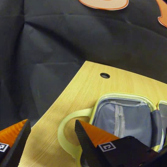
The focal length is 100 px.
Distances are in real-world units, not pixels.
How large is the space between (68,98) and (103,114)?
14.4 centimetres

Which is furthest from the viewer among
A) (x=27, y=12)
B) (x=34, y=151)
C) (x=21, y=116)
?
(x=21, y=116)

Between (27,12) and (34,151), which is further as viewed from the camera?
(27,12)

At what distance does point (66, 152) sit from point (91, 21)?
2.067 ft

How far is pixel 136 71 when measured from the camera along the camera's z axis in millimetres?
594

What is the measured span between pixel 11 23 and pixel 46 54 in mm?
313

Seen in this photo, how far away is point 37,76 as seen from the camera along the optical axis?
607 mm

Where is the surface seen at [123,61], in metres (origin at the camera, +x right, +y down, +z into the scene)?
(0.262, -0.146, 0.577)

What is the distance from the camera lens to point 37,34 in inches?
18.37

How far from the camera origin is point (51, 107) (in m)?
0.293

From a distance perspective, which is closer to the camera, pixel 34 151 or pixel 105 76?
pixel 34 151

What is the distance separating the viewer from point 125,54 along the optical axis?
536 millimetres

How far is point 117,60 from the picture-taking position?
0.580 m

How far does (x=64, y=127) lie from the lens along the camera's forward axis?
23.1cm

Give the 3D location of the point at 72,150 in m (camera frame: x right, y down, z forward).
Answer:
(-0.008, 0.173, 0.173)

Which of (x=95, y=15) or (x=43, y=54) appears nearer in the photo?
(x=95, y=15)

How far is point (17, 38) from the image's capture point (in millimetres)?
406

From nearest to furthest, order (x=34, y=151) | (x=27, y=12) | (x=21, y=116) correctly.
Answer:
(x=34, y=151) < (x=27, y=12) < (x=21, y=116)

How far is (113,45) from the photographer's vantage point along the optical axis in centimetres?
52.0

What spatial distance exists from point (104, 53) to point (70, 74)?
27.8cm

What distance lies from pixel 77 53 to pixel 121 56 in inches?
11.23

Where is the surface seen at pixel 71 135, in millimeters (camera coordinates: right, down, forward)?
(-20, 148, 213)

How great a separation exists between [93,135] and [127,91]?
0.395 metres
